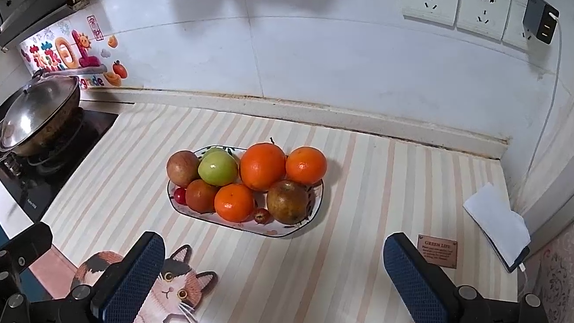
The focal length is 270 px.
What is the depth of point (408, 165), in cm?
46.0
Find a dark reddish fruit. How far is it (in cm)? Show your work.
Pixel: (201, 195)
Edges: (197, 212), (203, 180)
Span in the image = sqrt((203 - 197)**2 + (212 - 180)**2) = 33 px
Physical span ~ 5.1 cm
Distance = focal length * physical span / span in the image = 270 * 5.1 / 33 = 41.7 cm
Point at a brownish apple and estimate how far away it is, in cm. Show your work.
Pixel: (183, 168)
Edges: (169, 179), (197, 156)
Span in the image = sqrt((197 - 169)**2 + (179 - 156)**2) = 36 px
Physical span ~ 6.1 cm
Distance = focal length * physical span / span in the image = 270 * 6.1 / 36 = 45.8 cm
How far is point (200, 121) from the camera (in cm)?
61.8
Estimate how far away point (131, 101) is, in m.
0.727
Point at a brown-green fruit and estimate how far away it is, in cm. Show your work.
Pixel: (287, 202)
Edges: (284, 224), (291, 181)
Span in the image = sqrt((291 - 284)**2 + (224 - 181)**2) = 44 px
Physical span ~ 6.3 cm
Distance = focal length * physical span / span in the image = 270 * 6.3 / 44 = 38.7 cm
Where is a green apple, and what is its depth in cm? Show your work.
Pixel: (217, 167)
Edges: (198, 166), (238, 166)
Span in the image = 238 - 198 = 40 px
Physical span ~ 6.3 cm
Distance = focal length * physical span / span in the image = 270 * 6.3 / 40 = 42.5 cm
